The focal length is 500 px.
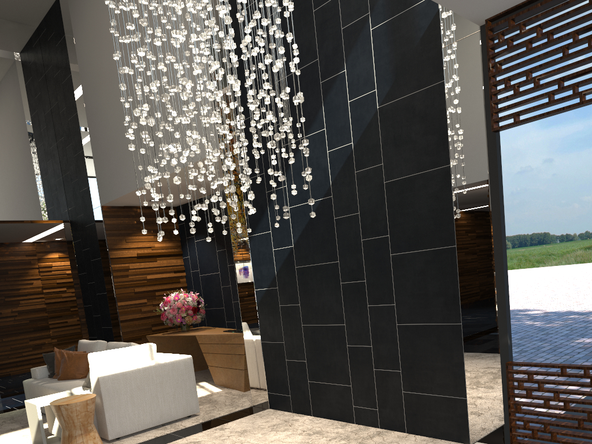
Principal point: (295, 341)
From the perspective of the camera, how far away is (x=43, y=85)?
8314mm

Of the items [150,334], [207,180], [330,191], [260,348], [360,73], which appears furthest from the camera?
[150,334]

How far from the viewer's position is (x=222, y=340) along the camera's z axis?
6698mm

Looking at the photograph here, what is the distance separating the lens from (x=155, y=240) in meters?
8.24

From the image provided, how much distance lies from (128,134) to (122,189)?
13.1ft

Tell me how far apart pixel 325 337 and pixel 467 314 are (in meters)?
1.45

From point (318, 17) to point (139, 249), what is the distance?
4972 millimetres

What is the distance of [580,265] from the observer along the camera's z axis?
2.98 metres

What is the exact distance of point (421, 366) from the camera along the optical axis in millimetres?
3916

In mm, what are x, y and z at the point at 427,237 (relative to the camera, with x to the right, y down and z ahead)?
(973, -773, 3689)

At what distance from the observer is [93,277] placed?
831cm

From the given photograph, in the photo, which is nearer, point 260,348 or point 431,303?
point 431,303

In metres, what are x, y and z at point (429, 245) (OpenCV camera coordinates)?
(0.99, -0.71, 3.69)

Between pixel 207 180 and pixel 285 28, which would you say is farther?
pixel 207 180

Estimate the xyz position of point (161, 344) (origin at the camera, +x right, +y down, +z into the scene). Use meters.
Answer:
(-2.16, 0.04, 7.99)

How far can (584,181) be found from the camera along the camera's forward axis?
2890 millimetres

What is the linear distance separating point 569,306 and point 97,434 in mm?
3979

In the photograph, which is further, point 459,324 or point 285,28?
point 285,28

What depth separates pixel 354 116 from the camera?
397 cm

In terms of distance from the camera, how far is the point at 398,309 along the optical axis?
3.99 metres

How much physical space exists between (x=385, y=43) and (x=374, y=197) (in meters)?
1.09

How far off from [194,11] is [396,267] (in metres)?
2.42

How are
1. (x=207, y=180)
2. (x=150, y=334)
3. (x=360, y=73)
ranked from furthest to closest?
1. (x=150, y=334)
2. (x=207, y=180)
3. (x=360, y=73)
